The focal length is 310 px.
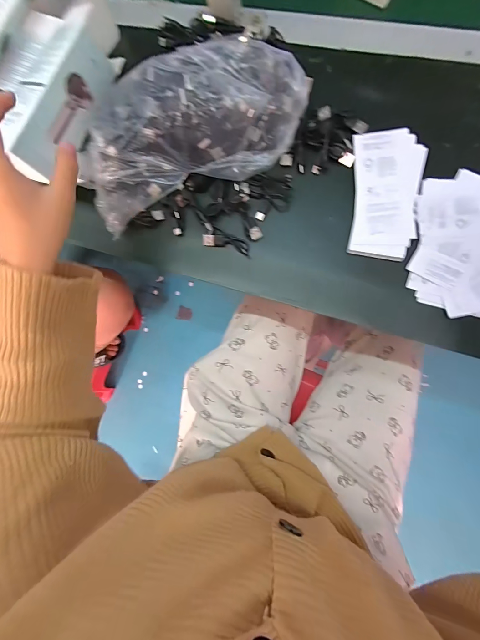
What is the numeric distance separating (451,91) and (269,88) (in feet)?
0.674

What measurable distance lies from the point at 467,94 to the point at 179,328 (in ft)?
3.321

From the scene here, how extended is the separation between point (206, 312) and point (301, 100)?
2.959 feet

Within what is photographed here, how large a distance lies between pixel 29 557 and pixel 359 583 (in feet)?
0.773

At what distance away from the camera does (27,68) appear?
0.357m

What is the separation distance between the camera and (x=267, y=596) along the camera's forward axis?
20.7 centimetres

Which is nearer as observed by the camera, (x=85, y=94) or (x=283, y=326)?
(x=85, y=94)

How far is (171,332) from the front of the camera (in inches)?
46.29

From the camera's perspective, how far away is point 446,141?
32.7 cm

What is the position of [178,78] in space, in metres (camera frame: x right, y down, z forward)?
(-0.058, -0.230, 0.290)

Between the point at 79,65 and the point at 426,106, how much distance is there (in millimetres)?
387

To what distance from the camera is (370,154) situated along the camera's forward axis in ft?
1.088

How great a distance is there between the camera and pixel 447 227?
0.320 metres

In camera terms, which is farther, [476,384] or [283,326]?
[476,384]

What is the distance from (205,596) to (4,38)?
59.2cm

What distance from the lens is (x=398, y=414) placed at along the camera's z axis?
0.469 m

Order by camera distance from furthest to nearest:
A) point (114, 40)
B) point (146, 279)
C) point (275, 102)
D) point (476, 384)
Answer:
point (146, 279), point (476, 384), point (114, 40), point (275, 102)

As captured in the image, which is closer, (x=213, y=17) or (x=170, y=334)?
(x=213, y=17)

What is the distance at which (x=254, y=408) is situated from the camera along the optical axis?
1.502ft

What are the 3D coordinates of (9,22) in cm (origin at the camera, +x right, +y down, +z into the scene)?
(-26.8, -34.7, 35.6)

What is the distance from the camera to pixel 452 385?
2.999 feet

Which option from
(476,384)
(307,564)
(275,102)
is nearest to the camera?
(307,564)

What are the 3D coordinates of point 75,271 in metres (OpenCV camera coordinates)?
(-0.168, -0.049, 0.313)
